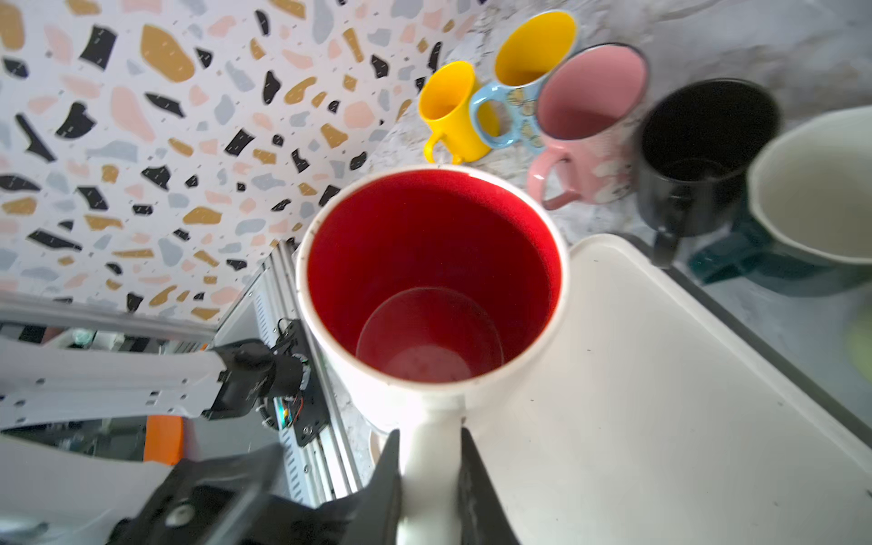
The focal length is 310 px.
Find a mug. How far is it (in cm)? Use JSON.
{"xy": [592, 93], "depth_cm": 29.4}
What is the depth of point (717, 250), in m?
0.194
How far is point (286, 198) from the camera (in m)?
0.655
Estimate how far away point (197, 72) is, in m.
0.472
